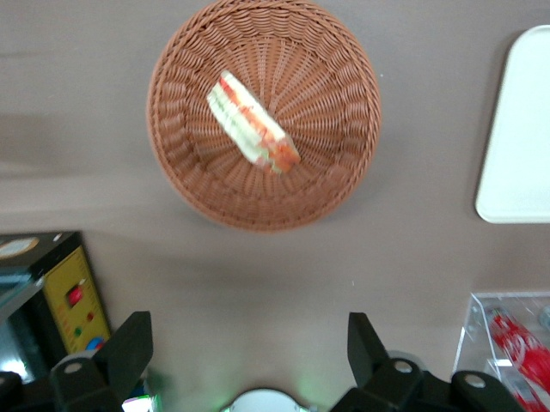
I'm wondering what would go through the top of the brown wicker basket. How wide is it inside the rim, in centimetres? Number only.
27.4
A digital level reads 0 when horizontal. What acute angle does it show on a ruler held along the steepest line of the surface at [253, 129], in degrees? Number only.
49
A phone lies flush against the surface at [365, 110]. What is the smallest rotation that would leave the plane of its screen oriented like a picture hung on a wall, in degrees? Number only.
30
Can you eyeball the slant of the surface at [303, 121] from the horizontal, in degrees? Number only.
5
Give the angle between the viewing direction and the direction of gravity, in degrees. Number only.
21
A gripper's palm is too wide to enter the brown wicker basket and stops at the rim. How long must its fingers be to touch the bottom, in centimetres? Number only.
4.3
